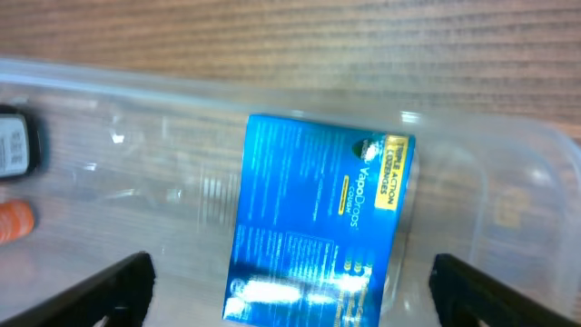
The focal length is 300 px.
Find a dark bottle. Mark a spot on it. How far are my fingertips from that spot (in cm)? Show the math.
Where the fingertips would meet: at (287, 270), depth ~ 9.5 cm
Dark bottle: at (21, 144), depth ~ 19.6 cm
Ahead = object depth - fingertip depth = 19.6 - 9.5 = 10.1 cm
Right of the fingertips ~ -17.9 cm
Down from the fingertips ~ -4.7 cm
Total distance = sqrt(ahead**2 + right**2 + down**2) = sqrt(10.1**2 + (-17.9)**2 + (-4.7)**2) = 21.1 cm
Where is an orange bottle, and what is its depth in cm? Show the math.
Location: (16, 216)
Edge pixels: (17, 201), (17, 238)
Apparent size = 238 - 201 = 37 px
Real size ~ 2.6 cm
Depth = focal length * real size / apparent size = 300 * 2.6 / 37 = 21.1 cm
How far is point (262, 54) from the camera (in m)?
0.173
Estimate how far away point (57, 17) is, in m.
0.191
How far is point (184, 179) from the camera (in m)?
0.192
